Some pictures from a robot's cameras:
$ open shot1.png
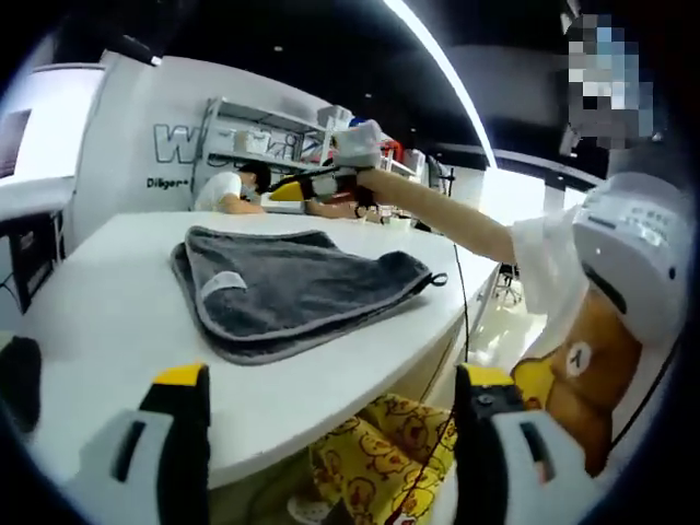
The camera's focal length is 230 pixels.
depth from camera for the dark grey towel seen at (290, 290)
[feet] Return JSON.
{"answer_ft": 0.9}

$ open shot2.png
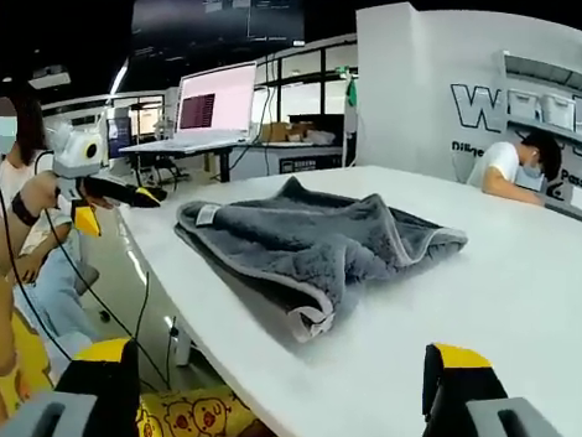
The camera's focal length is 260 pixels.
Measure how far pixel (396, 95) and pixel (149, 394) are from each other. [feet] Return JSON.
{"answer_ft": 10.0}

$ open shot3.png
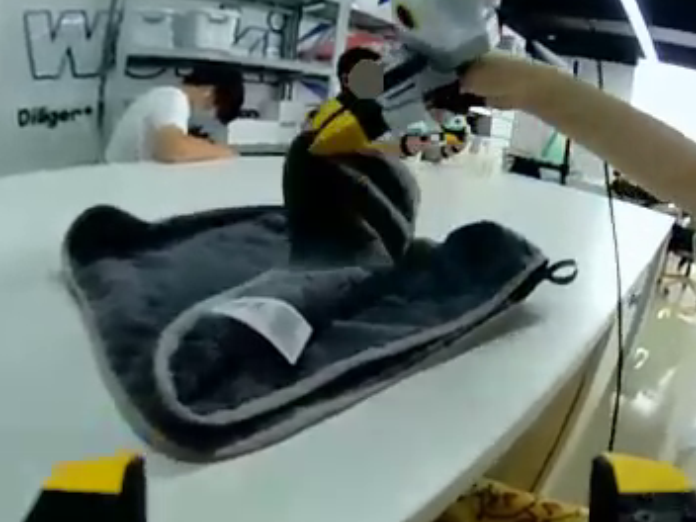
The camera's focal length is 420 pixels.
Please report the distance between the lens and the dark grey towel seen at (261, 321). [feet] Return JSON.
{"answer_ft": 0.7}

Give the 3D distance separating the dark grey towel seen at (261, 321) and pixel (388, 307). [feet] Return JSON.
{"answer_ft": 0.4}

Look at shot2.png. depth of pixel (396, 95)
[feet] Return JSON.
{"answer_ft": 8.1}

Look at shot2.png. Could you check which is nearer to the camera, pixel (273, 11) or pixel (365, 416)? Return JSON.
{"answer": "pixel (365, 416)"}

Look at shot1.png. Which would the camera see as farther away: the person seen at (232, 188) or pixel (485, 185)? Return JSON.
{"answer": "pixel (485, 185)"}

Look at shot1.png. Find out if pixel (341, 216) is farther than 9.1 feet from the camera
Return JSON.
{"answer": false}

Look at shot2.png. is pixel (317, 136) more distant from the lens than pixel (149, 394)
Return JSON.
{"answer": true}

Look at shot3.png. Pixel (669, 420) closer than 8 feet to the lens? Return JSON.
{"answer": true}

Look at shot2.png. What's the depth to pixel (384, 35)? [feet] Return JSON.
{"answer_ft": 7.7}

